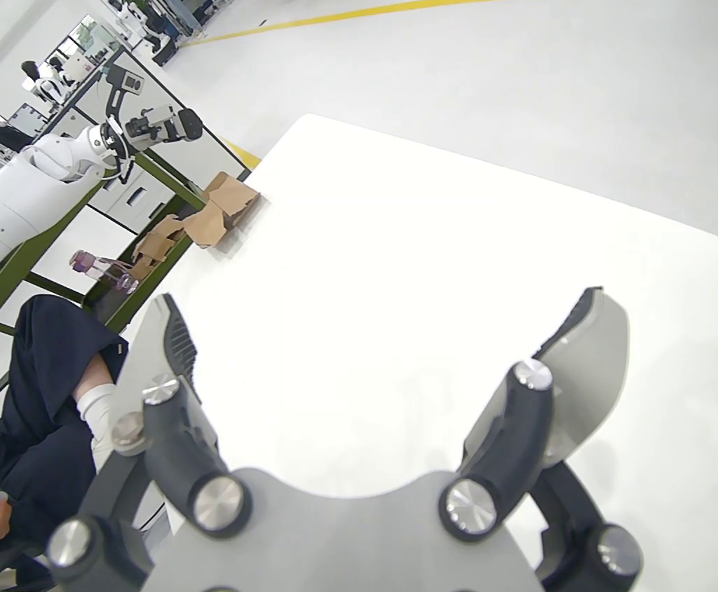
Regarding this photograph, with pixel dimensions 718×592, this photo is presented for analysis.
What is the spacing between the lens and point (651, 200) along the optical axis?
2.803 ft

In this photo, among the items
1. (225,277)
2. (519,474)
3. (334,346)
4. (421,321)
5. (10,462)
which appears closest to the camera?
(519,474)

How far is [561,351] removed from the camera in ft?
0.261

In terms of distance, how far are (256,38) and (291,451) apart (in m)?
4.048

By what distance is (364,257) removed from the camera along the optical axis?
43.8 cm

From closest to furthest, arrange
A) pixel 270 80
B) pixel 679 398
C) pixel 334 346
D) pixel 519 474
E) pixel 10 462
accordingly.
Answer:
pixel 519 474 → pixel 679 398 → pixel 334 346 → pixel 10 462 → pixel 270 80

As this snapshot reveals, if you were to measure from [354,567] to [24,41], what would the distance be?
24.669ft

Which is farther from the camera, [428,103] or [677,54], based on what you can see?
[428,103]

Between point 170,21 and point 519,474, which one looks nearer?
point 519,474

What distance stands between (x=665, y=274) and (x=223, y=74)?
12.891 feet

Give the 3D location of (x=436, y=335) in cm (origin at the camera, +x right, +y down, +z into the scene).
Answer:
(7.8, 4.0, 34.5)

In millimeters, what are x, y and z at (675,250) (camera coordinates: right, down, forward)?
(266, -37, 259)

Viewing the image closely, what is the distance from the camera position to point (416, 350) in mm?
349

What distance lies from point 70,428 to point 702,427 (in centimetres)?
97.4

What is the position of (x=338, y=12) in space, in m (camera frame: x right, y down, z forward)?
(-0.177, -2.306, 2.463)

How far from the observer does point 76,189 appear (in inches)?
21.88

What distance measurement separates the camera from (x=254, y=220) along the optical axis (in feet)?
1.998

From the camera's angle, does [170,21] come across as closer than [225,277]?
No

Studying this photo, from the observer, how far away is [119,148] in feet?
1.808

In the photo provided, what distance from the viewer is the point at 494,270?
340 millimetres

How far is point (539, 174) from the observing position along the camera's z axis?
1.062 metres

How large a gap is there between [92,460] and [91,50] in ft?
20.025

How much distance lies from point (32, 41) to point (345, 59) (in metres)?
5.713
